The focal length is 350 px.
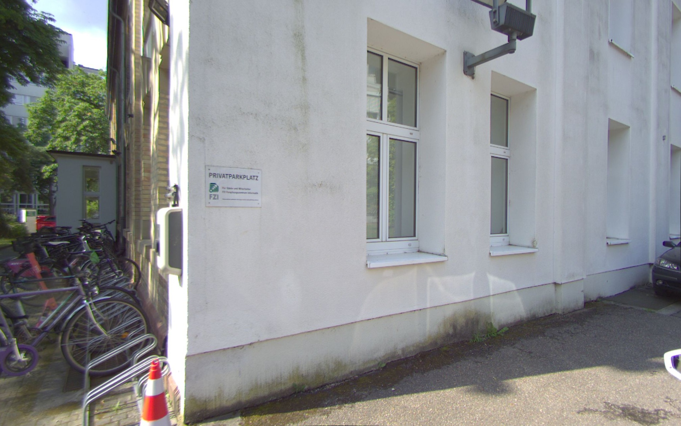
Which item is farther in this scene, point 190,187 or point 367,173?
point 190,187

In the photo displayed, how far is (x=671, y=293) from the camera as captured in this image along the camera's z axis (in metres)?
7.07

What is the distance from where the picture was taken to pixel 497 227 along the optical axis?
4.52 meters

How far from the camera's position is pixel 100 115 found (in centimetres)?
2911

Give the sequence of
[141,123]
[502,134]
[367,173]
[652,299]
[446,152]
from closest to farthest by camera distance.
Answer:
[367,173]
[502,134]
[446,152]
[652,299]
[141,123]

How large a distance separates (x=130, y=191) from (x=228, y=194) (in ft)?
41.4

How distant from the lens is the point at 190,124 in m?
6.70

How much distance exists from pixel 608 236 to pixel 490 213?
13.1ft

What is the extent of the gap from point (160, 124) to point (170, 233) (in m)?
3.79

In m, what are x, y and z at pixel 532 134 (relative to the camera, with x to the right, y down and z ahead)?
(3.12, -1.28, 5.74)

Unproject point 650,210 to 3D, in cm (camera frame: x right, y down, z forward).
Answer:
(715, -12, 812)

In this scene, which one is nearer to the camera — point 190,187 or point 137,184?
point 190,187

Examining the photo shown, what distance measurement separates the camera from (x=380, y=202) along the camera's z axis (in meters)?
3.38

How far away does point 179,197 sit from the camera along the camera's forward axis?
713 centimetres

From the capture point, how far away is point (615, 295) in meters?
6.68

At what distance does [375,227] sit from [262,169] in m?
1.21

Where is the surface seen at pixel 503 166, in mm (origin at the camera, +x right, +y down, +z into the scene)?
(2111, -617, 4587)

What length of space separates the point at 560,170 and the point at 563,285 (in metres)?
1.80

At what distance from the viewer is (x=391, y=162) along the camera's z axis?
345 centimetres

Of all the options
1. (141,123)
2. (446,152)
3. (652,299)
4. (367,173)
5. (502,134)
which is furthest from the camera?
(141,123)

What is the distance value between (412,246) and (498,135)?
2.02m

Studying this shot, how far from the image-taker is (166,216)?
913cm
